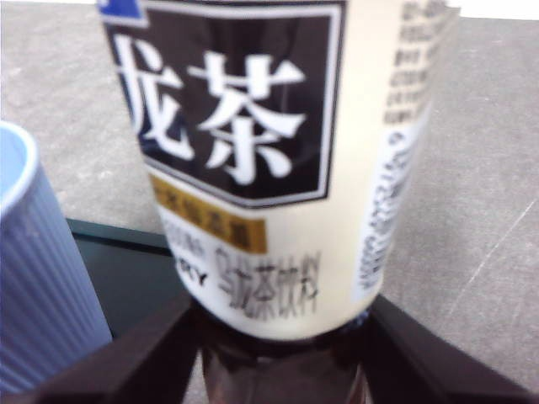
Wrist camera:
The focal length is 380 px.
Right now, the bottle at x=253, y=126 is 3 inches from the gripper tips.
